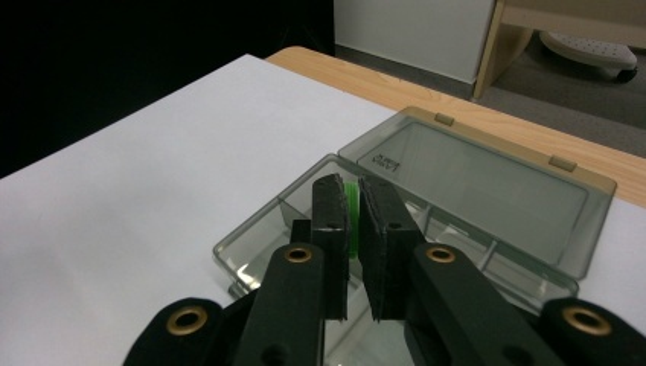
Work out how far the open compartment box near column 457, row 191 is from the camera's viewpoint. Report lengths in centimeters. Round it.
29 cm
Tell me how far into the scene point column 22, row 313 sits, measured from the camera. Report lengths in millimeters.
254 mm
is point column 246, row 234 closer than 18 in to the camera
yes
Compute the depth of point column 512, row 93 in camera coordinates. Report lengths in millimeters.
1425 mm
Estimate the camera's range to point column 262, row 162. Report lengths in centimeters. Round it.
35 cm
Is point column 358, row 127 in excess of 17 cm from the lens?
yes
